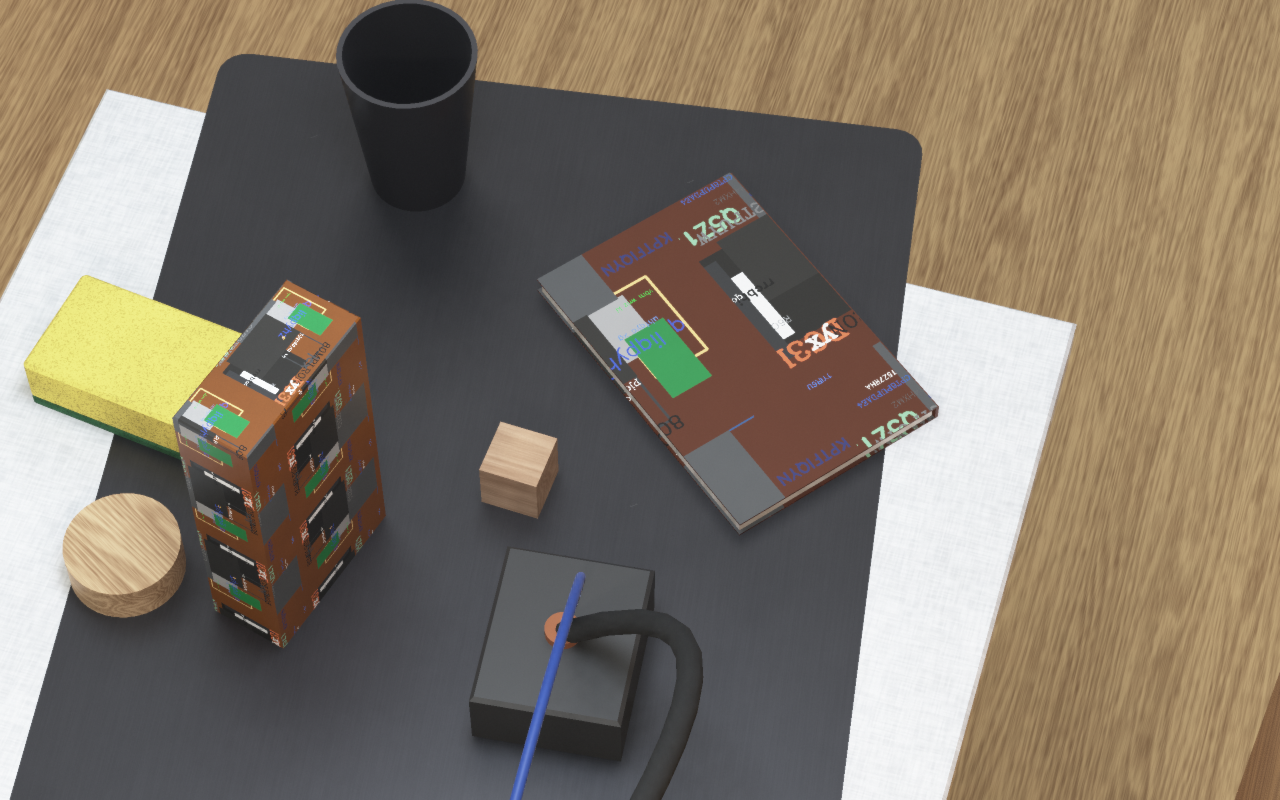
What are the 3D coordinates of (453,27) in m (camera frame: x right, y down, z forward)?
(-0.097, -0.194, 1.645)

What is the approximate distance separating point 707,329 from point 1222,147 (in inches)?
46.61

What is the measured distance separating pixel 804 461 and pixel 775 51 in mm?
1224

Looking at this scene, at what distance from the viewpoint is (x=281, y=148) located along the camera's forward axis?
172.1 centimetres

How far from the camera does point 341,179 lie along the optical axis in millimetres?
1709

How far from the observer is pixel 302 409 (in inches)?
56.45

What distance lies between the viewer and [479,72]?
2.760 m

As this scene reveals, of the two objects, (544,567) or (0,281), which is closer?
(544,567)

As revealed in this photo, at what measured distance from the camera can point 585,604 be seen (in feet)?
4.982

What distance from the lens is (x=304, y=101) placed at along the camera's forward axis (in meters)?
1.739

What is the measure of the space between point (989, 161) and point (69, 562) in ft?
4.345

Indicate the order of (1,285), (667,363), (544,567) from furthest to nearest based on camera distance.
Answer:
(1,285) > (667,363) > (544,567)

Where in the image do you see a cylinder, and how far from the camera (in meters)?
(124,555), 1.552 meters

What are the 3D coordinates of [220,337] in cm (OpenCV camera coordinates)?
(-21.4, -3.2, 160.9)

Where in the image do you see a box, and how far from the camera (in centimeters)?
(283,462), 144.2 centimeters

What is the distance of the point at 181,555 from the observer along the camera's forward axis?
1.560 m

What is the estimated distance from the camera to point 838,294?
165.6 centimetres

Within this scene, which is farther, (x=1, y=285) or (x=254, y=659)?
(x=1, y=285)

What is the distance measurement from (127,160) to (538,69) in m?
1.075
